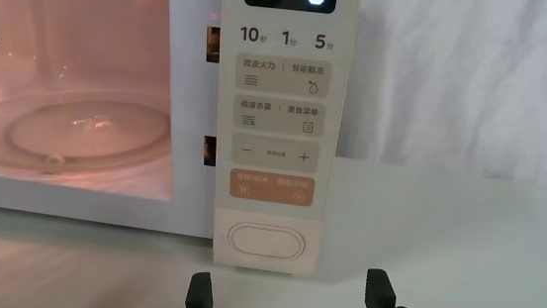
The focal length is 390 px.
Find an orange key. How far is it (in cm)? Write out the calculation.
Location: (266, 189)
Edges: (229, 182), (314, 192)
Size in the image = √((314 − 229)² + (192 − 182)²) = 86 px
True size ≈ 5.9 cm
Distance from the camera = focal length × true size / size in the image = 390 × 5.9 / 86 = 26.8 cm
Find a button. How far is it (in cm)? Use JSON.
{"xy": [266, 241], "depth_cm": 29.2}
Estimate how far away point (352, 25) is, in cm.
22.5
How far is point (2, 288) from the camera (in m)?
0.279
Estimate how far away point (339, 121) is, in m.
0.249
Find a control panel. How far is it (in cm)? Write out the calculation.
Location: (286, 91)
Edges: (218, 91), (343, 102)
Size in the image = √((343 − 218)² + (102 − 91)²) = 125 px
True size ≈ 7.9 cm
Distance from the camera = focal length × true size / size in the image = 390 × 7.9 / 125 = 24.6 cm
